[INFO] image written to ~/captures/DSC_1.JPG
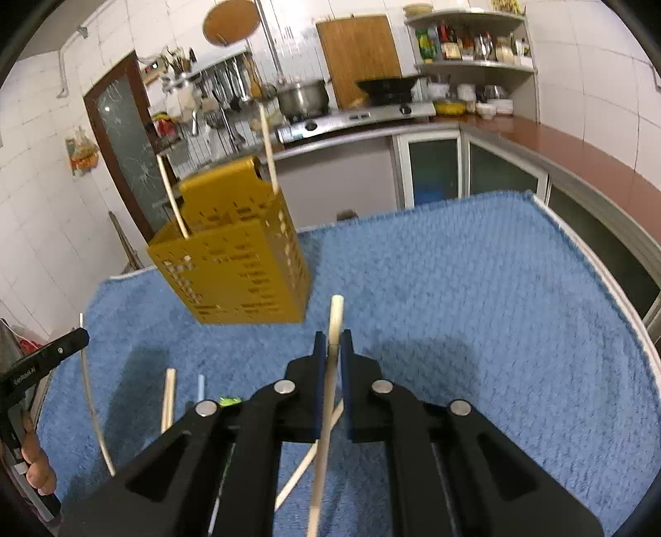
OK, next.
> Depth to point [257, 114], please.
Roughly 128.5 cm.
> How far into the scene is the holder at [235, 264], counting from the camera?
Roughly 22.8 cm.
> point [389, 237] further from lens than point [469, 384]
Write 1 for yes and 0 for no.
1
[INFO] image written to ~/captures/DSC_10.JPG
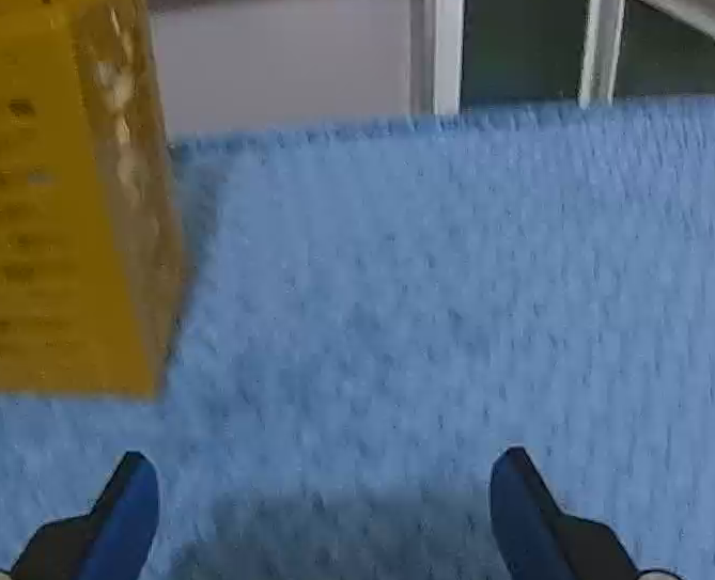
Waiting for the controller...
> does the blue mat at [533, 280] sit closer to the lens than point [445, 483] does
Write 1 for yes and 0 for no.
0
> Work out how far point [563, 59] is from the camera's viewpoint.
Roughly 110.7 cm.
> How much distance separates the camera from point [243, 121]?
Roughly 115.4 cm.
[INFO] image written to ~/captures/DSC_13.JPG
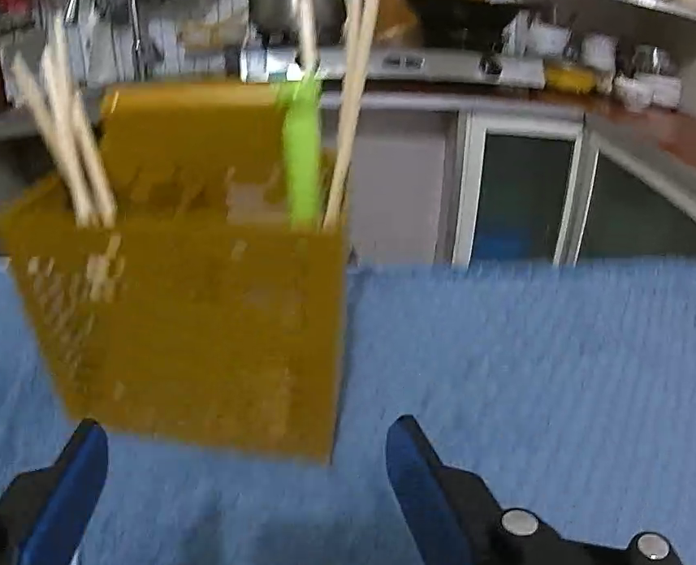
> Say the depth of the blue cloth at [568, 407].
Roughly 27.8 cm.
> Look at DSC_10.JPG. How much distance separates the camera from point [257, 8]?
Roughly 101.4 cm.
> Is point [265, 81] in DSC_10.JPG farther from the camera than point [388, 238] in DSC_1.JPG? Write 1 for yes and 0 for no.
1
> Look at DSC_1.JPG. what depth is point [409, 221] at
Roughly 37.7 cm.
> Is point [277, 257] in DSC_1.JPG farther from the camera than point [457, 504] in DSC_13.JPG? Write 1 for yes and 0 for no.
1
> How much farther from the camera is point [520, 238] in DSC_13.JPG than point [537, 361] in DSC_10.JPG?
99.6 cm.
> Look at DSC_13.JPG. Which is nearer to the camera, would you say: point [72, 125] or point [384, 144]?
Point [72, 125].
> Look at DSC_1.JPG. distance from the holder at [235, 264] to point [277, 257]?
Roughly 4.2 cm.
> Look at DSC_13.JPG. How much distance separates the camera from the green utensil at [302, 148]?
Roughly 21.7 cm.
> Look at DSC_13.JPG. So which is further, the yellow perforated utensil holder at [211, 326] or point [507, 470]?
Point [507, 470].
